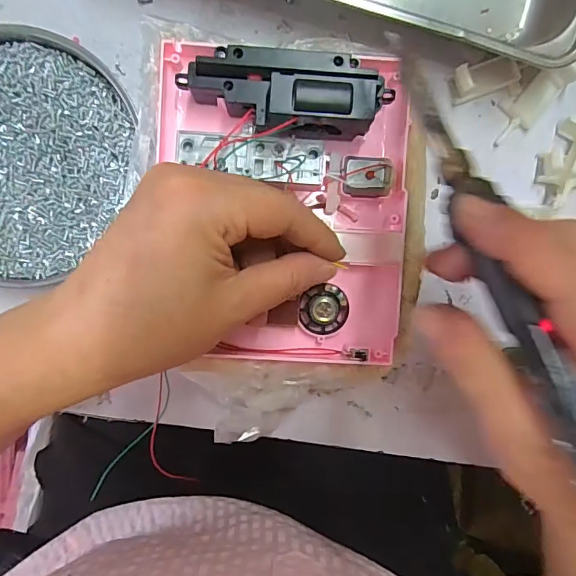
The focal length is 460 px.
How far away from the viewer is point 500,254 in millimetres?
143

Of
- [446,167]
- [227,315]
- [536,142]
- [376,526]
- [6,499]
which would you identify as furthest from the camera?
[6,499]

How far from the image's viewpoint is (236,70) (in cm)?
23.0

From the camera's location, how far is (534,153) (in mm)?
288

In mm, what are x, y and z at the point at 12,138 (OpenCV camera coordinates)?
(-157, -85, 263)

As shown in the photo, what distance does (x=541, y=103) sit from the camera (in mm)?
285

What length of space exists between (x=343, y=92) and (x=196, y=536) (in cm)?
25.7

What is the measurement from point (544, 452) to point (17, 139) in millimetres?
302

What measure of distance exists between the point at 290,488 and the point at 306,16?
0.39 meters

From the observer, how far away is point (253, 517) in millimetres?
279

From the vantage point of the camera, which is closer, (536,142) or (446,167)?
(446,167)

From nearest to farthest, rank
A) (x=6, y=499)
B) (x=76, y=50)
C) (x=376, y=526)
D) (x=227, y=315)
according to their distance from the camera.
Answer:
(x=227, y=315), (x=76, y=50), (x=376, y=526), (x=6, y=499)

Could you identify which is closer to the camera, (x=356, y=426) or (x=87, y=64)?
(x=87, y=64)

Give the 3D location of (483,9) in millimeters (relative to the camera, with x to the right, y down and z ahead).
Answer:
(119, -169, 279)

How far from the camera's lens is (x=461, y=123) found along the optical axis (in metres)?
0.28

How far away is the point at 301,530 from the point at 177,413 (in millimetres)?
103

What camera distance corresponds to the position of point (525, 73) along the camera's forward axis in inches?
11.01

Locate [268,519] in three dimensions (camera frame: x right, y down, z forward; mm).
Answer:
(-11, 139, 276)

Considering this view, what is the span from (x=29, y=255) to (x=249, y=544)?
204mm

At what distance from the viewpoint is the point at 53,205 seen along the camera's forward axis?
0.27 meters

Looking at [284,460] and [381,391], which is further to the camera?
[284,460]

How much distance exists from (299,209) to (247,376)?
103mm

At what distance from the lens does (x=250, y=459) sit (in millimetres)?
447
